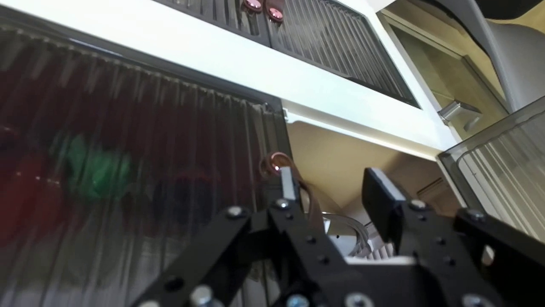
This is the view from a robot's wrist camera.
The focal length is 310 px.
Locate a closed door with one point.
<149, 166>
